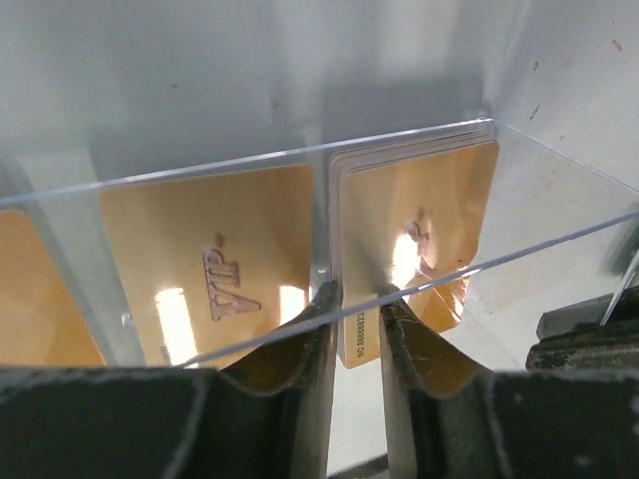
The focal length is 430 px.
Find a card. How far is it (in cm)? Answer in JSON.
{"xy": [209, 234], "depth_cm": 12.4}
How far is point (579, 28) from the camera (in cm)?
14.1
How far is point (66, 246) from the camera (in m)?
0.11
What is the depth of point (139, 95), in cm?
9.9
